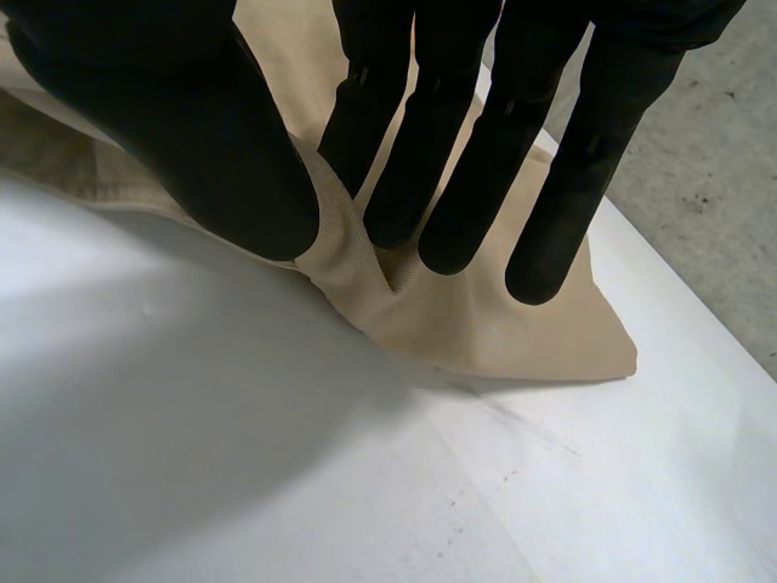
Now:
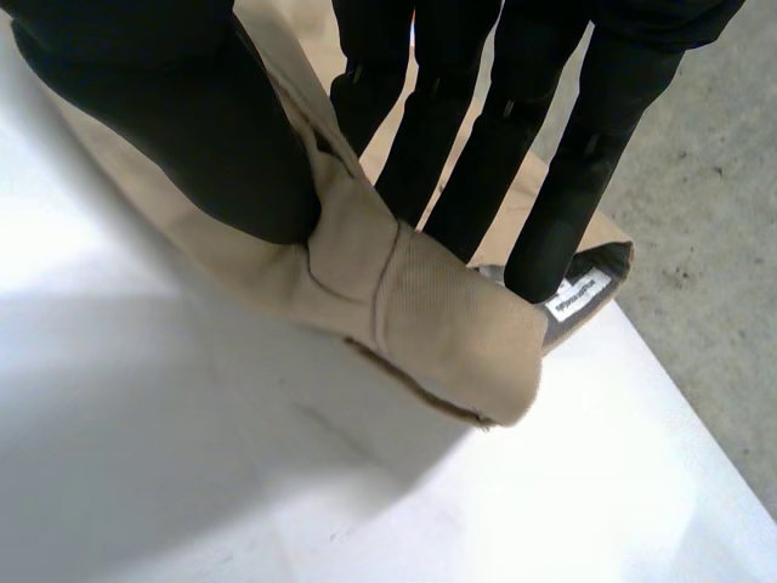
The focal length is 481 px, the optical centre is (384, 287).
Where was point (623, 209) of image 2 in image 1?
[638, 144]
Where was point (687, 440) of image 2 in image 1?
[723, 352]
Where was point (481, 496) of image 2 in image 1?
[588, 429]
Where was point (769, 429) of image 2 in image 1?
out of view
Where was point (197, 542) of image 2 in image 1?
[427, 496]
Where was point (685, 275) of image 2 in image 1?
[704, 200]
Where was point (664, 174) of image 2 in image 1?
[677, 104]
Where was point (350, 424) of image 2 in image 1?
[487, 389]
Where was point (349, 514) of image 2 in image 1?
[509, 459]
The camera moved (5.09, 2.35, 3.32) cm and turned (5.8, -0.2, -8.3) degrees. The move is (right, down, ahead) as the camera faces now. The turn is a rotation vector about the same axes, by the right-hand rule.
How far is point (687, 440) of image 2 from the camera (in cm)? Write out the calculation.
In image 1: (723, 352)
Lens distortion: small
Without the rotation = (723, 352) rotated by (-5.8, 0.2, 8.3) degrees = (717, 453)
Shift in x = 717 − 687 = 30 px
Pixels from centre = 717 − 384 = 333 px
Depth = (focal length × move right − pixels from centre × move ahead) / shift = (481 × 5.09 − 333 × 3.32) / 30 = (2448.29 − 1105.56) / 30 = 1342.73 / 30 = 44.8 cm
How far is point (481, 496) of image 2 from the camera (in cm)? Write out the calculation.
In image 1: (588, 429)
Lens distortion: small
Without the rotation = (588, 429) rotated by (-5.8, 0.2, 8.3) degrees = (571, 514)
Shift in x = 571 − 481 = 90 px
Pixels from centre = 571 − 384 = 187 px
Depth = (focal length × move right − pixels from centre × move ahead) / shift = (481 × 5.09 − 187 × 3.32) / 90 = (2448.29 − 620.84) / 90 = 1827.45 / 90 = 20.3 cm
